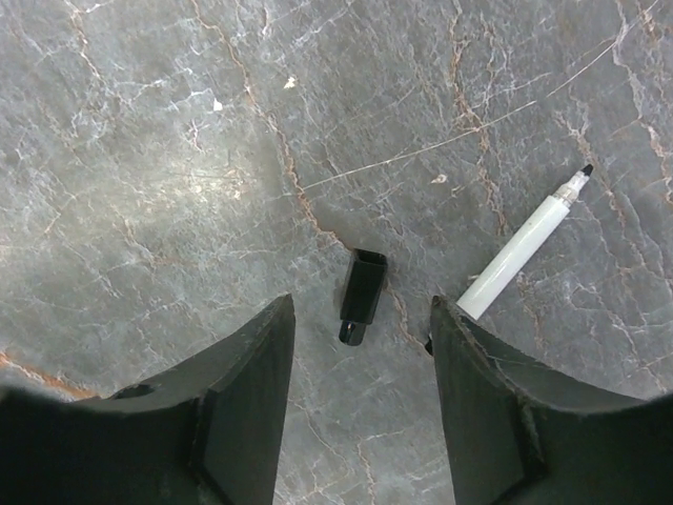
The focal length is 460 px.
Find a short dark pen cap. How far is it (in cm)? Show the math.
Position in the image: (368, 267)
Edge pixels: (350, 344), (371, 251)
Apparent span = sqrt((371 - 350)**2 + (344 - 251)**2) = 95 px
Real span ~ 3.4 cm
Distance = focal length * real span / apparent span = 460 * 3.4 / 95 = 16.5 cm
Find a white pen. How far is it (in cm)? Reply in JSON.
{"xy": [551, 213], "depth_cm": 15.4}
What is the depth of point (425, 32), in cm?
14.0
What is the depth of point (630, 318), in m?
0.179
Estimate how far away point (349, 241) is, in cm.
16.1
